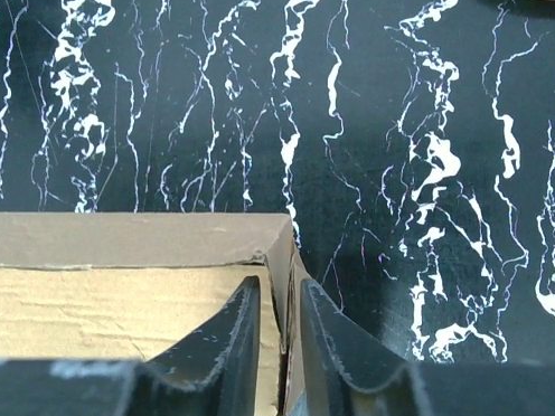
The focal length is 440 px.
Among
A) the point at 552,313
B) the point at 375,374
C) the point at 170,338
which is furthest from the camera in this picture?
the point at 552,313

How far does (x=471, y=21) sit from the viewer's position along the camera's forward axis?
37.5cm

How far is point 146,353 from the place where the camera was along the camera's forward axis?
0.18 m

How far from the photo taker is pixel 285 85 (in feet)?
1.28

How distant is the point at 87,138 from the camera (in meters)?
0.41

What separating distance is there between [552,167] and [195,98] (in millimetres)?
302

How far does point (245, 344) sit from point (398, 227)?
27.4 cm

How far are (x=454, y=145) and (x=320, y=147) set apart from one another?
109 mm

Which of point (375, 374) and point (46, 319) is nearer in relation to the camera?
point (375, 374)

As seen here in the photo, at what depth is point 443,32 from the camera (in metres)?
0.38

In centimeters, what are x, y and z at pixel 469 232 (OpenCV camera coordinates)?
(15.0, 1.9, 33.8)

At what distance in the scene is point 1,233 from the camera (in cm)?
19.7

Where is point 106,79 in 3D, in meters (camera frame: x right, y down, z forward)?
(-0.160, -0.120, 0.419)

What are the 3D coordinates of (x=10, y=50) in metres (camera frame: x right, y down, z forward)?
(-0.265, -0.156, 0.444)

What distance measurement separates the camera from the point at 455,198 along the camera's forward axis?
0.34 meters

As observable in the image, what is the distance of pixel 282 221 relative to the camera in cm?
17.5

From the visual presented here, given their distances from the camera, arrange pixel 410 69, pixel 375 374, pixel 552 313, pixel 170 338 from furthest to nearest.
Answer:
1. pixel 410 69
2. pixel 552 313
3. pixel 170 338
4. pixel 375 374

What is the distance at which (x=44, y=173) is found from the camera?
0.41m

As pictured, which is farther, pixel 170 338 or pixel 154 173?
pixel 154 173

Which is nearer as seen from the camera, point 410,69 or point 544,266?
point 544,266

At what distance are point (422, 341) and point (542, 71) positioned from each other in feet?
0.79

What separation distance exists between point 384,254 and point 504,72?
0.18 metres

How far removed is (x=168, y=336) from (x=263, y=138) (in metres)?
0.24
